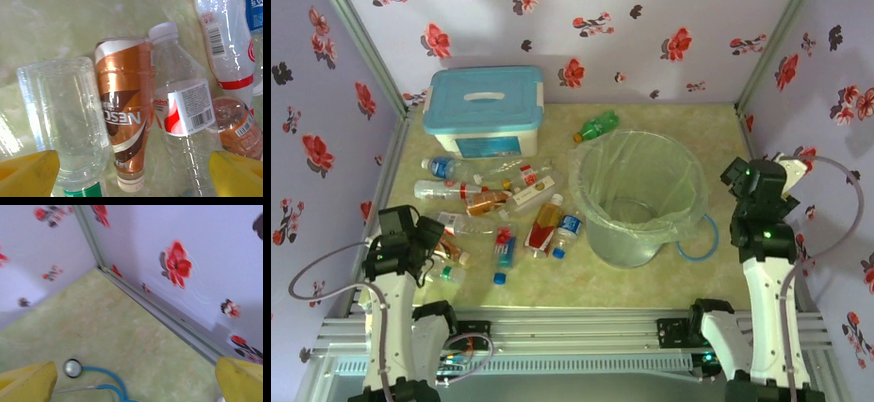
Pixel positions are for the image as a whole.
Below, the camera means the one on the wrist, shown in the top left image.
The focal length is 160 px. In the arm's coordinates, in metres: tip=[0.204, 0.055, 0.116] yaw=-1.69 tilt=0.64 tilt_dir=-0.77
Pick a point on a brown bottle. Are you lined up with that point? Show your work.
Brown bottle: pixel (125, 111)
Spot straight below the gripper: (106, 127)
Error right in the picture ≈ 0.013 m
Error up in the picture ≈ 0.018 m
Picture right, in the arm's axes = (cos(yaw), sin(yaw)) = (cos(-1.69), sin(-1.69)) = (-0.119, -0.993)
Picture up, in the arm's axes = (-sin(yaw), cos(yaw)) = (0.993, -0.119)
Move = error right * picture right + error up * picture up = 0.013 * (-0.119, -0.993) + 0.018 * (0.993, -0.119) = (0.016, -0.015) m
New position = tip + move = (0.204, 0.055) + (0.016, -0.015) = (0.220, 0.040) m
Distance to move = sqrt(0.016^2 + (-0.015)^2) = 0.022 m
Lined up (within 0.02 m)? 0.022 >= 0.02, so no
